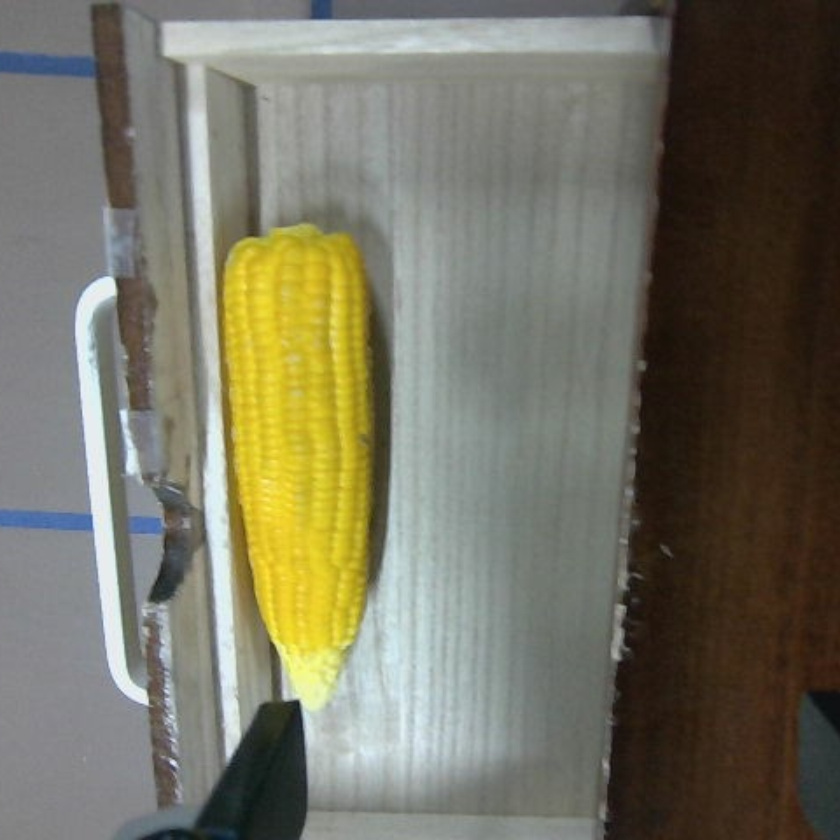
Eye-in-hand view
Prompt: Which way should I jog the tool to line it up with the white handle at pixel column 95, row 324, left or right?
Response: left

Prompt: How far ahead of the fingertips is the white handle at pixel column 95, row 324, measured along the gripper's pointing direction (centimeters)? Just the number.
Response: 13.1

